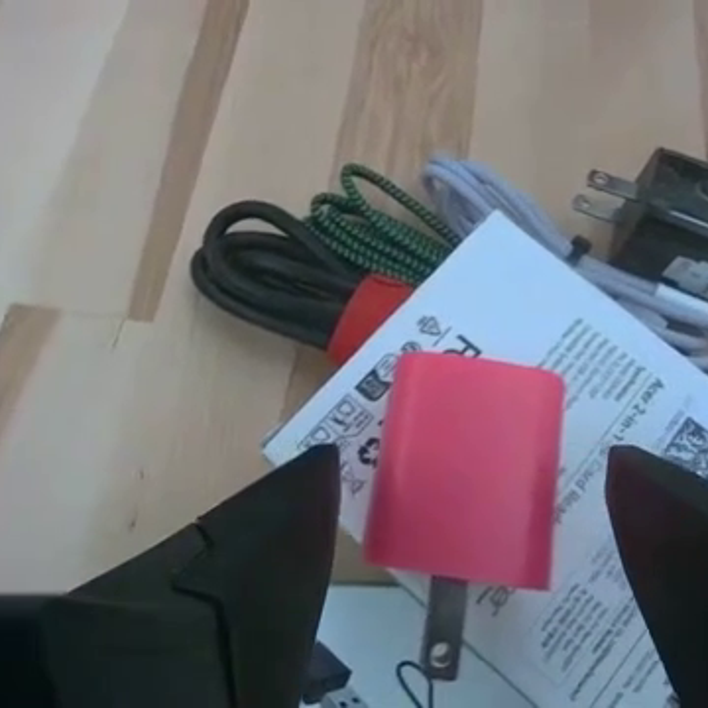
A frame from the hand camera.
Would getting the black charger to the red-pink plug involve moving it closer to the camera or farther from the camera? Closer
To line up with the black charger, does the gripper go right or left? Right
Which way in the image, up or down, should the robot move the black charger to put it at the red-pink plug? Down
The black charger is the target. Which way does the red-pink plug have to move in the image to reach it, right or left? Right
